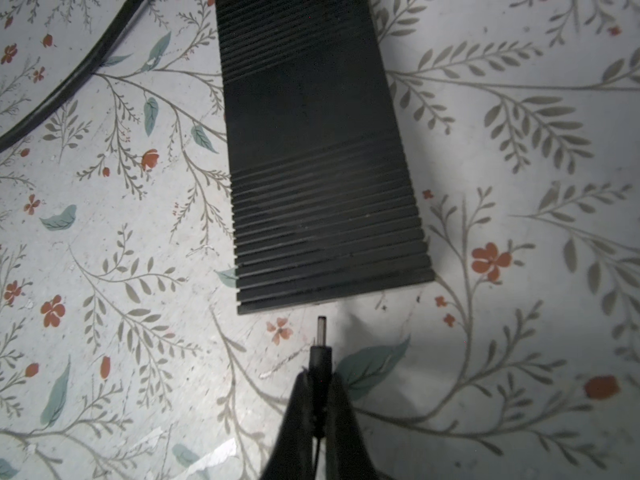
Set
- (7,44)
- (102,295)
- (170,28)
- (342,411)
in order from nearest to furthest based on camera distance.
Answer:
(342,411), (102,295), (170,28), (7,44)

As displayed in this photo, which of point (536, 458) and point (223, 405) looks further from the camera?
point (223, 405)

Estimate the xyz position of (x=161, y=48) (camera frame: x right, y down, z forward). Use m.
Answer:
(-0.097, -0.110, 0.163)

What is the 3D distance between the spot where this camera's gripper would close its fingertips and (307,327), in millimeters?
23

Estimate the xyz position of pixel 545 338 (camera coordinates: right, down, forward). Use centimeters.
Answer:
(7.7, 3.2, 9.3)

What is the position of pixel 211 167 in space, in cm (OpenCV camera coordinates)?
(-5.6, -3.5, 13.9)

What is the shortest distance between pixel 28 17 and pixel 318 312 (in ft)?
1.009

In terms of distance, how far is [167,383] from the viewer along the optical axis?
4.91 inches

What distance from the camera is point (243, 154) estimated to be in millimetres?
108

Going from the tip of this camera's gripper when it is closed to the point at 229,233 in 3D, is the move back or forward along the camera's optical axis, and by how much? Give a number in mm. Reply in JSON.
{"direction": "forward", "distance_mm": 34}

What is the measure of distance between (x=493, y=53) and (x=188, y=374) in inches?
7.38

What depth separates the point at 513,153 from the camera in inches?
4.13

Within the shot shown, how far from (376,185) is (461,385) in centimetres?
7.3

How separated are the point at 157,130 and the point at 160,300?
0.292ft

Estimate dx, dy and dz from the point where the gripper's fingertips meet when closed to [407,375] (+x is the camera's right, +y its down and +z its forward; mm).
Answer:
(33, -1, 6)

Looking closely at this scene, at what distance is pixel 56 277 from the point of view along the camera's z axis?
0.152 metres

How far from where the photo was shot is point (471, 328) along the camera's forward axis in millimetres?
99

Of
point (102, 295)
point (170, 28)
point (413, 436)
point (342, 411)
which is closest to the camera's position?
point (342, 411)

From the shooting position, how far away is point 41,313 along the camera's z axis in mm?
150

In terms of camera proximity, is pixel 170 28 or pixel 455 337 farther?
pixel 170 28

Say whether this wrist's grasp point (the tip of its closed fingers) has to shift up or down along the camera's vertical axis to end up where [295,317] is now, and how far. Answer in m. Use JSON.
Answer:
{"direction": "up", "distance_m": 0.017}

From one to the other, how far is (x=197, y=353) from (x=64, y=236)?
110 millimetres

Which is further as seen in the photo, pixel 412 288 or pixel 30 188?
pixel 30 188

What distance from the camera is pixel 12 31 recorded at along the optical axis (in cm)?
20.6

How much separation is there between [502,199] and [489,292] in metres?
0.034

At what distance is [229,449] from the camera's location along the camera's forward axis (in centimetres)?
11.3

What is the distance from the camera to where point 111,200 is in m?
0.152
